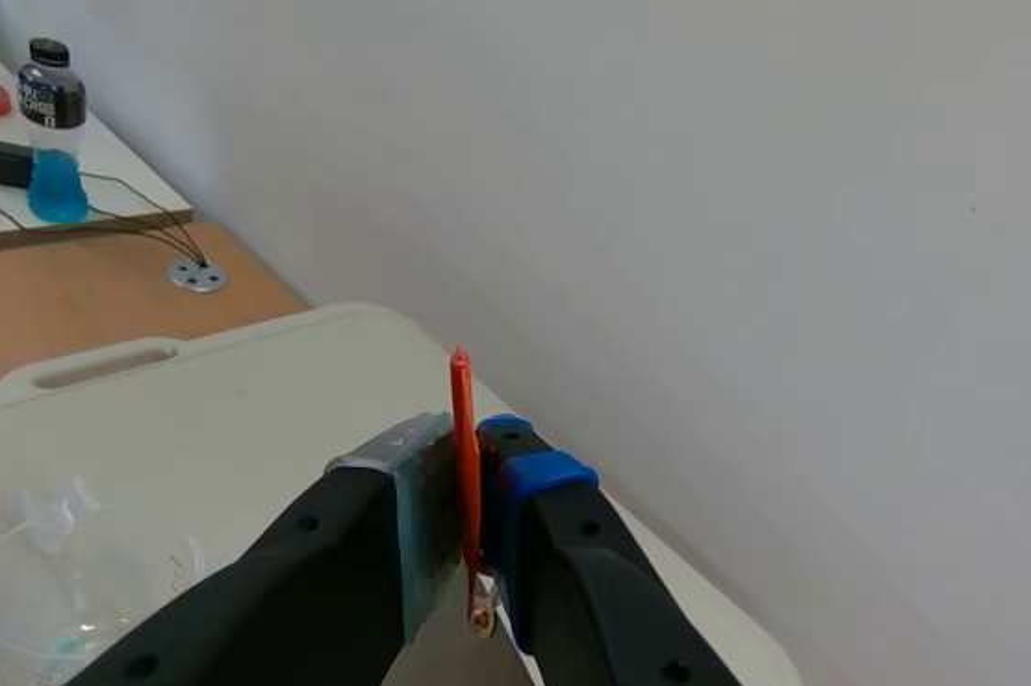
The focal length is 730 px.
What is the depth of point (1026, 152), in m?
0.49
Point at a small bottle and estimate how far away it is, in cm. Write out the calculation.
Pixel: (50, 86)
Edge pixels: (51, 39), (55, 221)
Size in the image = sqrt((55 - 51)**2 + (221 - 39)**2) = 182 px
Actual size ~ 22.2 cm
Depth = focal length * actual size / size in the image = 730 * 22.2 / 182 = 89.0 cm
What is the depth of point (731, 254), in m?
0.63
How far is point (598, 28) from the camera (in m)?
0.64
